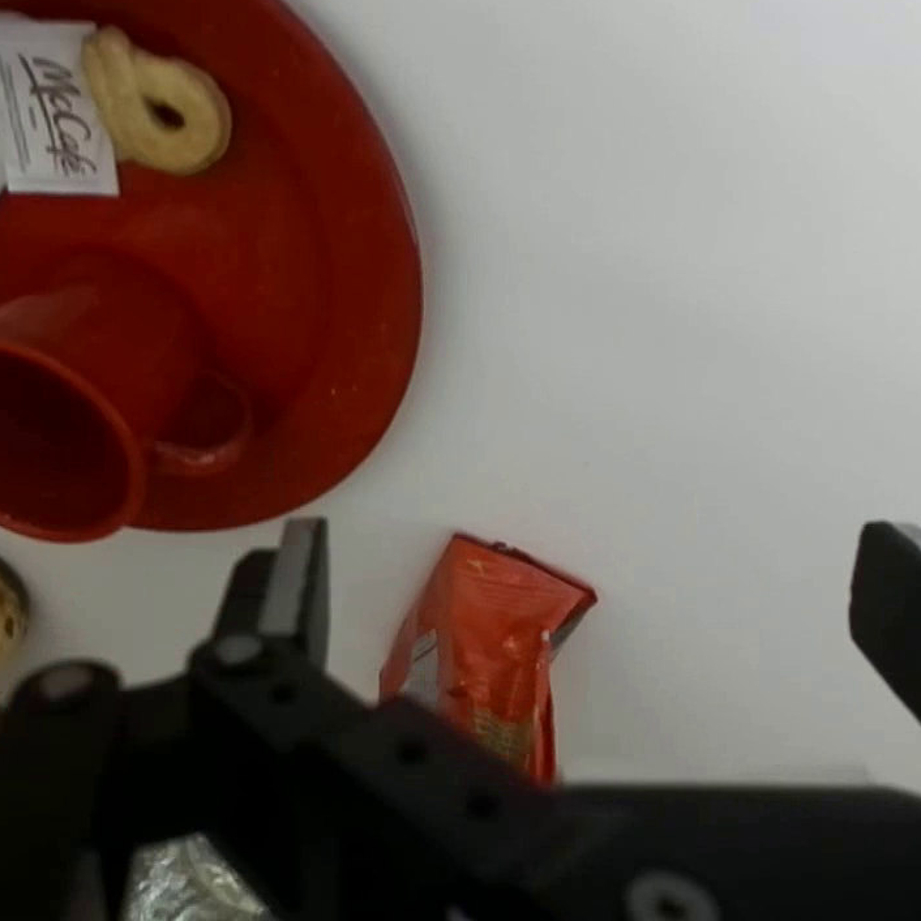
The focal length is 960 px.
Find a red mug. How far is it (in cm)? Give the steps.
Location: (76, 364)
Opposite edges: (10, 301), (133, 516)
Size in pixels = √((133 − 10)² + (516 − 301)²) = 248 px
True size ≈ 9.2 cm
Distance = focal length × true size / size in pixels = 960 × 9.2 / 248 = 35.6 cm
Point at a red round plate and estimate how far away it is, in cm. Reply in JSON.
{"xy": [279, 238], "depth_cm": 38.0}
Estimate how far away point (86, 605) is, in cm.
53.6
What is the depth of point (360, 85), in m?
0.339
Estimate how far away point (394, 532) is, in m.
0.455
